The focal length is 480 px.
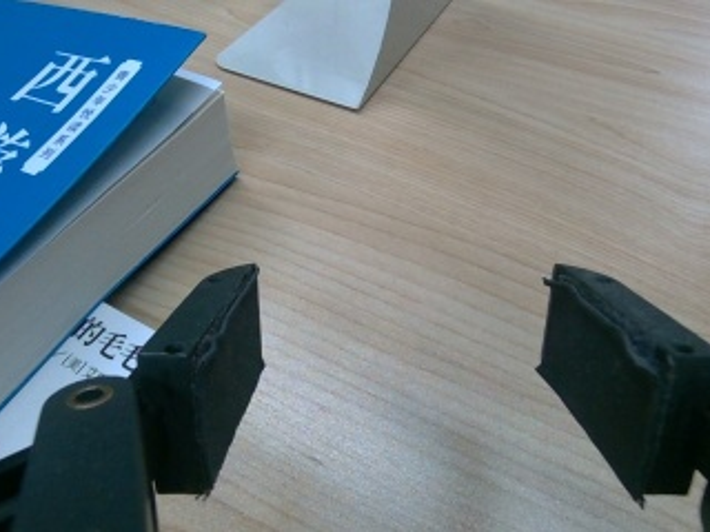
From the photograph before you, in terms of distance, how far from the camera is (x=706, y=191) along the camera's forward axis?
7.65 inches

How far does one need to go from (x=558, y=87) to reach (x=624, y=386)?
0.204 metres

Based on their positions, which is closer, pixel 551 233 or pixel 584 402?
pixel 584 402

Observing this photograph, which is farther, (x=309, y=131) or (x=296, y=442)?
(x=309, y=131)

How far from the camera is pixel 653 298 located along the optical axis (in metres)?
0.164

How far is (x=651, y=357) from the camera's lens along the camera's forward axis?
0.067 meters

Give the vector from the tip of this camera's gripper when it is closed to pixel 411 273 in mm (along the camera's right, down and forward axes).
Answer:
(9, -4, 57)

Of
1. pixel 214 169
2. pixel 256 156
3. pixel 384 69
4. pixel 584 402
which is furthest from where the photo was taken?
pixel 384 69

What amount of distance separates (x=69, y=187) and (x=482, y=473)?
0.131 meters

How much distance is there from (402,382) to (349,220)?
0.066 metres

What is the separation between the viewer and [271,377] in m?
0.147

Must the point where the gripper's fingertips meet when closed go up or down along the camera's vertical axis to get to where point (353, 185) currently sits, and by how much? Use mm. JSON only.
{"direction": "up", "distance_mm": 39}

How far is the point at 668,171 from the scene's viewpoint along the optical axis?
20.0 cm

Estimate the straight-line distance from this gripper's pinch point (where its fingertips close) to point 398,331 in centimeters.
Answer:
4.6

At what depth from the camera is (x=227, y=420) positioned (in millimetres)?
76

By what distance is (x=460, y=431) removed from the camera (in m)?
0.138

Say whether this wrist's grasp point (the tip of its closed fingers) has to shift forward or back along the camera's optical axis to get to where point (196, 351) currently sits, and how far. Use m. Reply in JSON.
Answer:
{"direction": "back", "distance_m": 0.047}

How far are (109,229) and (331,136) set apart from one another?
105 mm

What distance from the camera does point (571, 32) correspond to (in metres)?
0.266

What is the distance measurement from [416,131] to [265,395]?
132mm

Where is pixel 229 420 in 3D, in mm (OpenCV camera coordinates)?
(-20, 24, 77)

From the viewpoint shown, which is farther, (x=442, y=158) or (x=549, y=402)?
(x=442, y=158)

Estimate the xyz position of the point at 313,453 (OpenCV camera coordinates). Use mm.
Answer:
(-11, 52, 134)

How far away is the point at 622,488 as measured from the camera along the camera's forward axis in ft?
0.422

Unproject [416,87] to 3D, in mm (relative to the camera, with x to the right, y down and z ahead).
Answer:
(30, -87, 233)

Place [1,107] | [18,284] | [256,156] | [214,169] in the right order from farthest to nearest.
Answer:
[256,156] → [214,169] → [1,107] → [18,284]

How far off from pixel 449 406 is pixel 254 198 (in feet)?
0.351
